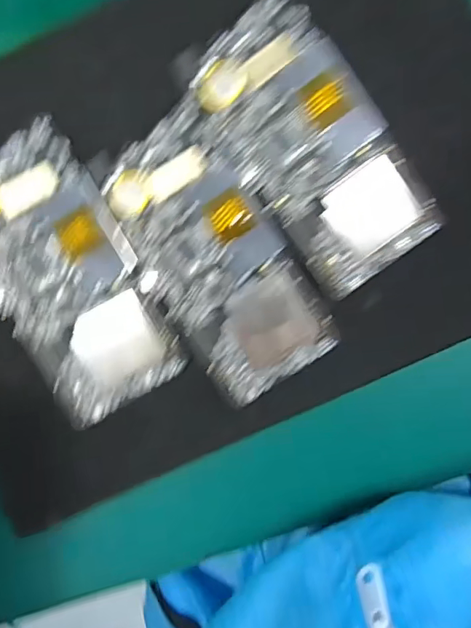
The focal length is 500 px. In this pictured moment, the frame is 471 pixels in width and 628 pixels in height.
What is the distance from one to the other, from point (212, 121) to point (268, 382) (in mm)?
146

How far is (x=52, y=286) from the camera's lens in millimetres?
273

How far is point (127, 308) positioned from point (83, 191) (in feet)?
0.221

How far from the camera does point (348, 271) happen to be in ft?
0.914

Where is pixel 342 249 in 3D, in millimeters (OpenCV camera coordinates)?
(59, -36, 277)

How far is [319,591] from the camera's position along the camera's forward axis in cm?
23.6

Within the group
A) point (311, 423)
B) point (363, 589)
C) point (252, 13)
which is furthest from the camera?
point (311, 423)

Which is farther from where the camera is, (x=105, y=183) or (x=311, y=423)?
(x=311, y=423)

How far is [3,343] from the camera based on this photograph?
0.906ft

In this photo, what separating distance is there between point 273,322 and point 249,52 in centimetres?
14.5

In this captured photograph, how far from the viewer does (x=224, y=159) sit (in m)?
0.268

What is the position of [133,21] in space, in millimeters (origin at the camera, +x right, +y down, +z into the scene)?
(-57, -165, 272)

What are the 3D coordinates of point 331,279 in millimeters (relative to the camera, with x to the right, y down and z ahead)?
(53, -20, 280)

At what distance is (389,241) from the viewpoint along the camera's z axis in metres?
0.280

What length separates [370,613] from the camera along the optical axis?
0.668 feet

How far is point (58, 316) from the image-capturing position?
274mm

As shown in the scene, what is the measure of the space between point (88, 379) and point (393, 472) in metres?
0.182

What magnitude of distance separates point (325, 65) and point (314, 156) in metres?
0.047

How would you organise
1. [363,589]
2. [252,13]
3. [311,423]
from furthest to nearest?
[311,423]
[252,13]
[363,589]

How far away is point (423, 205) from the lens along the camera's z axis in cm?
27.2

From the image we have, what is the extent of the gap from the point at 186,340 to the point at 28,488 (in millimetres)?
123

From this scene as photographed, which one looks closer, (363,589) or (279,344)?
(363,589)
